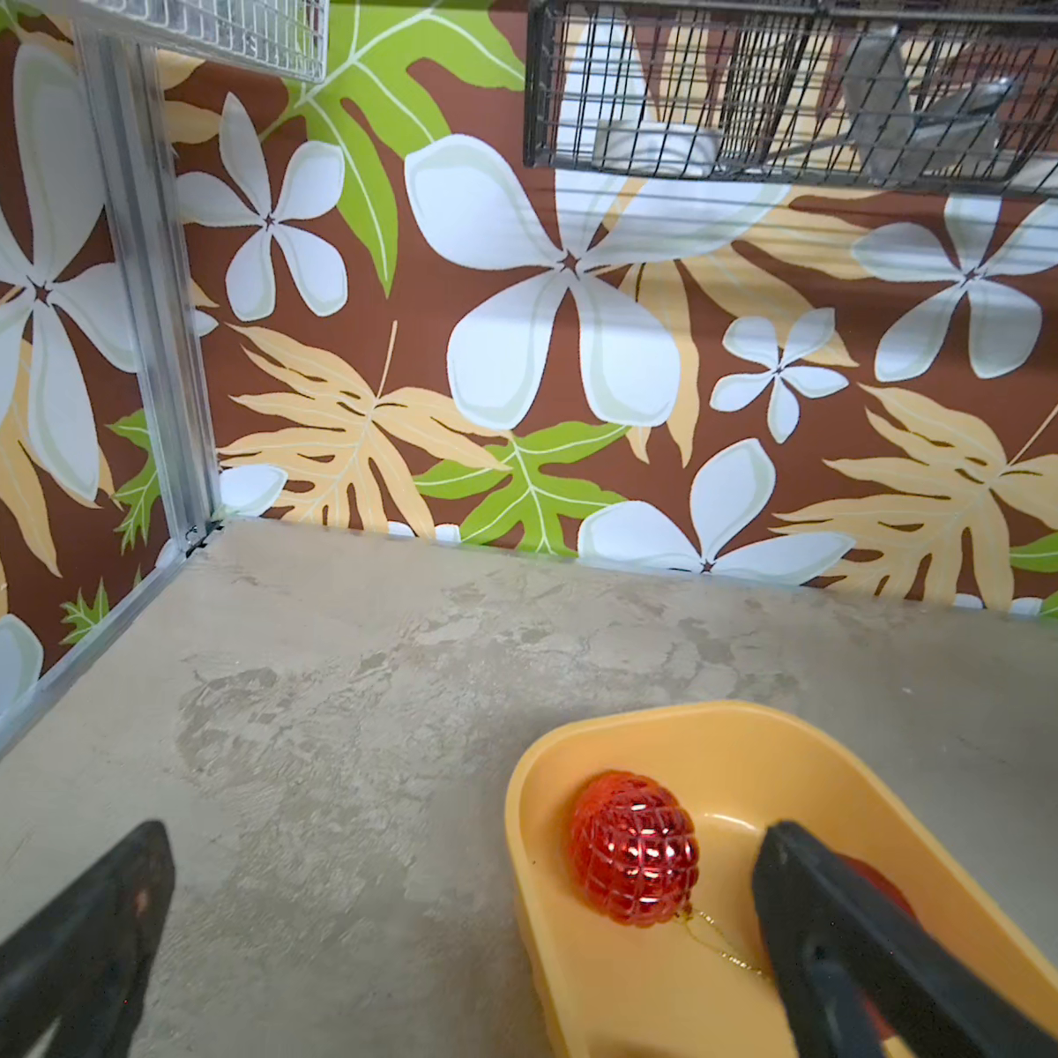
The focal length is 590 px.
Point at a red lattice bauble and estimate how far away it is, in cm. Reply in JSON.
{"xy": [633, 853], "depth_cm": 24.3}
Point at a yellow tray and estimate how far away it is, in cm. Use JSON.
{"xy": [639, 994], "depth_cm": 23.8}
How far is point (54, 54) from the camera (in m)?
0.369
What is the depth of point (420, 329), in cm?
47.8
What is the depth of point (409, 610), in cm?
43.8
